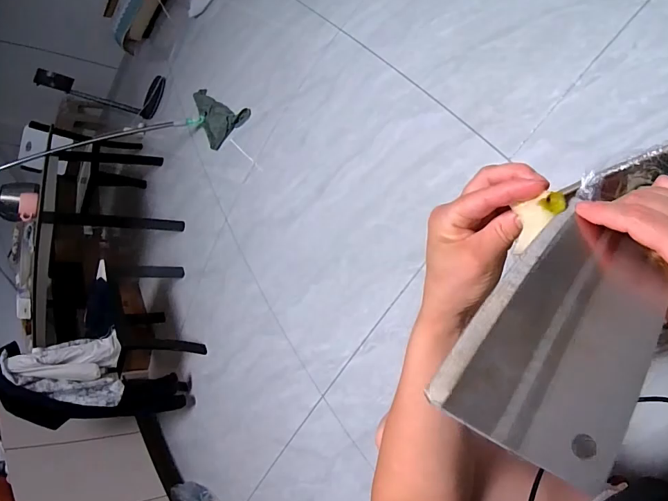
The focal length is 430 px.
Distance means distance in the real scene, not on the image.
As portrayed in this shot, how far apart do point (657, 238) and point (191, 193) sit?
1978mm

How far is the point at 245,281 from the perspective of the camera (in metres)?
1.492

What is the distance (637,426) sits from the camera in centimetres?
58.4

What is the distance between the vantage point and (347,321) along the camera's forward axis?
1123 mm

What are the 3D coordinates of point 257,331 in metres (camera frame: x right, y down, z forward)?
(-0.266, 0.262, 1.416)

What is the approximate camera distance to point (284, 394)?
4.239ft

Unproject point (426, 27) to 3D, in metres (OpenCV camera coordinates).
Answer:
(0.207, -0.608, 1.037)

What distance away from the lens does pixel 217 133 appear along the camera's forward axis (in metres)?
1.777

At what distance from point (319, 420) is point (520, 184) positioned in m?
1.064

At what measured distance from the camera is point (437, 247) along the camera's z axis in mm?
308

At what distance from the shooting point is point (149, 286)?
2338mm

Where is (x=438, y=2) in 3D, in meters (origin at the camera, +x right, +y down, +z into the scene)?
(0.236, -0.698, 1.037)

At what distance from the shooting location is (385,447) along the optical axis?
0.355 meters

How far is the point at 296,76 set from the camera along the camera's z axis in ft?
4.673
